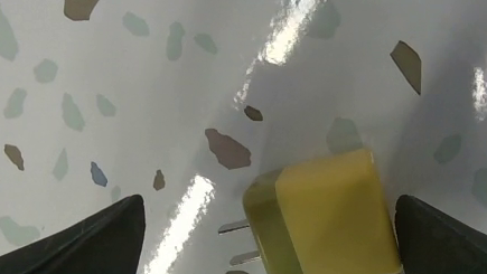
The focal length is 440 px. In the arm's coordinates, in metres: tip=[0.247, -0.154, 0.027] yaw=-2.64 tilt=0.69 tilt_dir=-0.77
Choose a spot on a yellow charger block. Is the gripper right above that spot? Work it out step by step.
Yellow charger block: pixel (317, 215)
Where the gripper would land: (268, 207)
Gap right in the image ~ 0.017 m
Gap up in the image ~ 0.001 m
Image right, in the arm's axes = (cos(yaw), sin(yaw)) = (cos(-2.64), sin(-2.64)) = (-0.877, -0.481)
Image up, in the arm's axes = (-sin(yaw), cos(yaw)) = (0.481, -0.877)
Move = gap right * image right + gap up * image up = 0.017 * (-0.877, -0.481) + 0.001 * (0.481, -0.877) = (-0.014, -0.009) m
Goal = tip + move = (0.247, -0.154) + (-0.014, -0.009) = (0.233, -0.163) m
Length of the move = sqrt((-0.014)**2 + (-0.009)**2) = 0.017 m
Lined up (within 0.02 m)? 0.017 < 0.02, so yes
